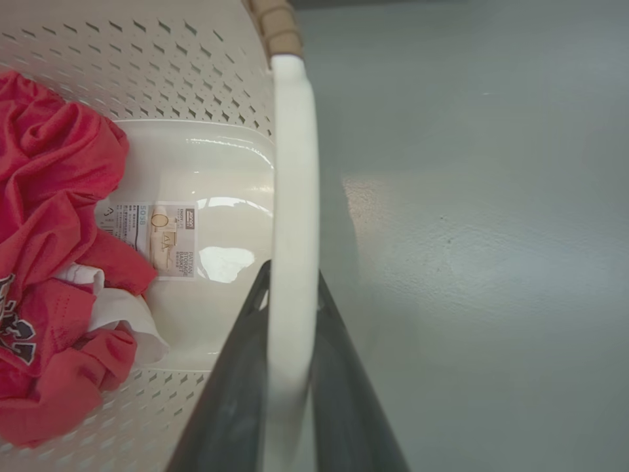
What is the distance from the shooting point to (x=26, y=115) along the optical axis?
0.176 m

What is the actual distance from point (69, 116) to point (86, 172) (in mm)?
32

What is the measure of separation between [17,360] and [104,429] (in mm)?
64

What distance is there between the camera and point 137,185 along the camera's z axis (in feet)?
0.791

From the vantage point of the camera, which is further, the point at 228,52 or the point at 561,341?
the point at 561,341

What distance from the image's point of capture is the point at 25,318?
16.3 cm

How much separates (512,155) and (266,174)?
0.534ft

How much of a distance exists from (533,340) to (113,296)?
0.882 feet

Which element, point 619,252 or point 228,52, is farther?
point 619,252

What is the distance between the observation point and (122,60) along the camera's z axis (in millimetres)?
178

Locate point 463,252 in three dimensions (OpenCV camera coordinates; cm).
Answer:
(9.8, 1.1, 21.9)

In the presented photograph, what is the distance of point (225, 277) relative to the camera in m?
0.235

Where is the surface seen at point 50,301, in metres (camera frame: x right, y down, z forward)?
(-0.141, 0.034, 0.163)

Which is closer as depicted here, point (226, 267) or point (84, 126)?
point (84, 126)

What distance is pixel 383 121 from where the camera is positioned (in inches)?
9.08

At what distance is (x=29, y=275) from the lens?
16.0 cm

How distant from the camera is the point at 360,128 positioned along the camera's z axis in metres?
0.232

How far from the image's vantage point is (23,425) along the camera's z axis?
151mm

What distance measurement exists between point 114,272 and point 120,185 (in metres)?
0.072

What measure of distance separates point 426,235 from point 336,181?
72mm

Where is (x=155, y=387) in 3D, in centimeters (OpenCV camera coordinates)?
(-11.1, 10.6, 21.5)
